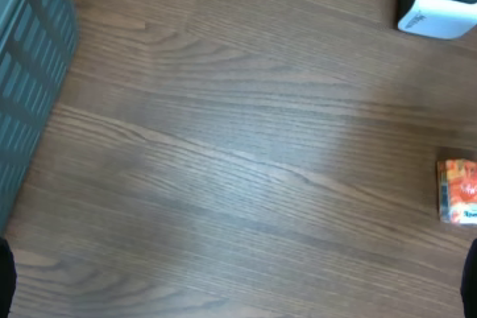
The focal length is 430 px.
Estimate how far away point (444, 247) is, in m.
0.521
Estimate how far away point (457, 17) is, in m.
0.514
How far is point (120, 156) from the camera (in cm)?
48.8
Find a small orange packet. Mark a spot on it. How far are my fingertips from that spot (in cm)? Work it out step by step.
Where the fingertips would meet: pixel (226, 262), depth ≈ 9.5 cm
Small orange packet: pixel (461, 174), depth ≈ 51.1 cm
Ahead = object depth - fingertip depth = 51.1 - 9.5 = 41.6 cm
Right of the fingertips ≈ 27.8 cm
Down from the fingertips ≈ 4.3 cm
Straight-line distance = √(ahead² + right² + down²) = √(41.6² + 27.8² + 4.3²) = 50.2 cm
